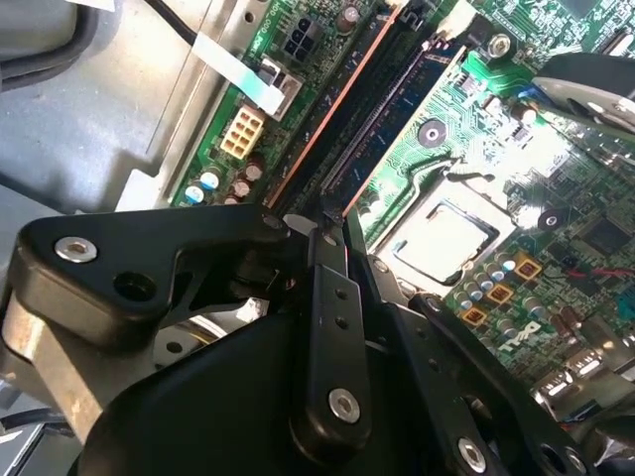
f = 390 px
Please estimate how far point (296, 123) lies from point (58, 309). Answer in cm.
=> 11.4 cm
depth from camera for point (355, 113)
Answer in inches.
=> 6.1 in
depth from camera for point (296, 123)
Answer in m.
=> 0.159 m
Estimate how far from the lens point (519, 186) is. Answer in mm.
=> 176 mm
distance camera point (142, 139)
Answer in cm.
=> 18.2 cm
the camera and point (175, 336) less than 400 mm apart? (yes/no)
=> yes
